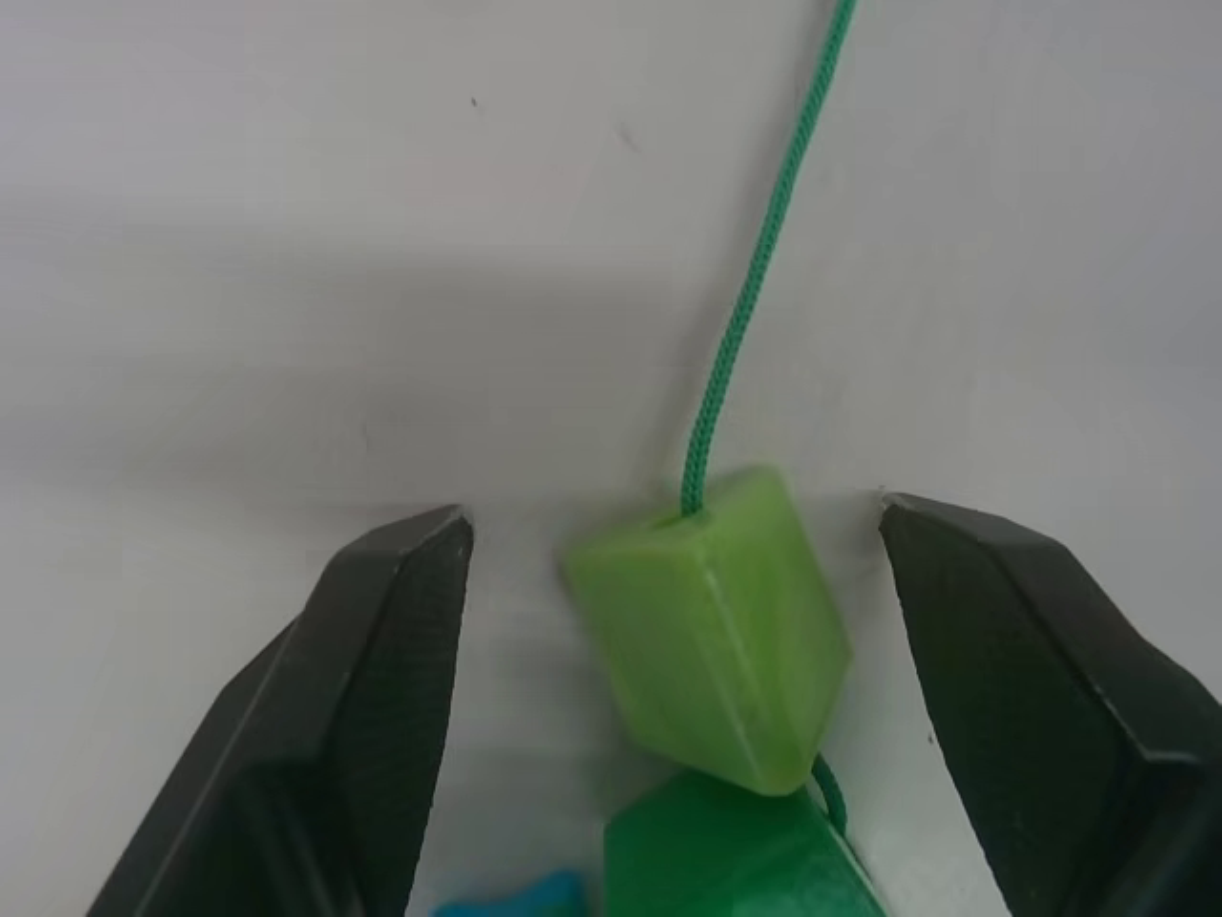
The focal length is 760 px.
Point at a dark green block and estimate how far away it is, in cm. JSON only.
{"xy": [736, 868], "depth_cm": 8.1}
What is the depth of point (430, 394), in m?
0.099
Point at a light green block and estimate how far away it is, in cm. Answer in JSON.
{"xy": [705, 621], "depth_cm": 7.8}
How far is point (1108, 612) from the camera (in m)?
0.067
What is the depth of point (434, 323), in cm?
9.9
